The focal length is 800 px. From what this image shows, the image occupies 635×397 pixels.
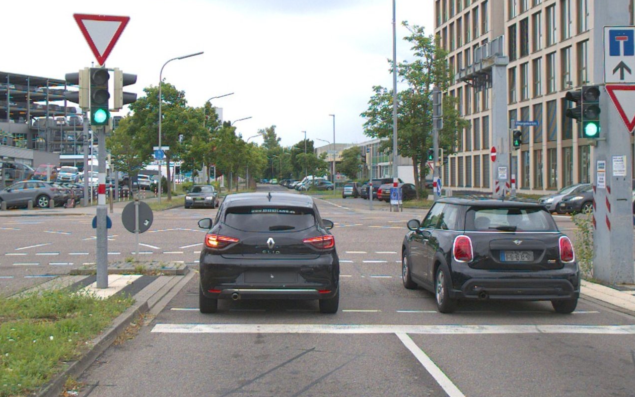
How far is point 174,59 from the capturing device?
1997 inches

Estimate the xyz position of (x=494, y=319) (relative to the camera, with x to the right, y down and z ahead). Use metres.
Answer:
(2.06, 1.34, 9.49)

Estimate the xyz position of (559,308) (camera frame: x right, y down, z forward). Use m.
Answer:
(3.12, 1.35, 10.54)

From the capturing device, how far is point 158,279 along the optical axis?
1310 centimetres

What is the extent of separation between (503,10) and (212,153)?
101 feet

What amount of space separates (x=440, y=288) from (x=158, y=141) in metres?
46.5

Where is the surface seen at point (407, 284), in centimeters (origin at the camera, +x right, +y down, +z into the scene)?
(143, 131, 1287)

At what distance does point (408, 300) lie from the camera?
11.1 meters

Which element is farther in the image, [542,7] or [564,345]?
[542,7]

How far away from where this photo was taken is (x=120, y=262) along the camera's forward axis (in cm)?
1514

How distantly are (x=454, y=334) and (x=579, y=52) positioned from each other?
2113 inches

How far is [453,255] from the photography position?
9.67 meters

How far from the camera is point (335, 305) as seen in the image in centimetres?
927

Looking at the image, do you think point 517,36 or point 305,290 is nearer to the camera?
point 305,290

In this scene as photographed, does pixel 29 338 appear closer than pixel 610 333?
Yes

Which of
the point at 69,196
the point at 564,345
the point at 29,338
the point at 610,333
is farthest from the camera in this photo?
the point at 69,196

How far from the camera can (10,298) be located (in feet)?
31.5

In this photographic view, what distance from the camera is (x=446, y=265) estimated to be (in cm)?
1031

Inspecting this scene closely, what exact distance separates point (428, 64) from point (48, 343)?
5159 cm

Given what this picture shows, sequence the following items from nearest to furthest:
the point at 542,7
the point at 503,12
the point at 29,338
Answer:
1. the point at 29,338
2. the point at 542,7
3. the point at 503,12

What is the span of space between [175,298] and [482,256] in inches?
166

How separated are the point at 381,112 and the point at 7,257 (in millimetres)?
41398

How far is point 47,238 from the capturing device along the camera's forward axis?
22179 millimetres
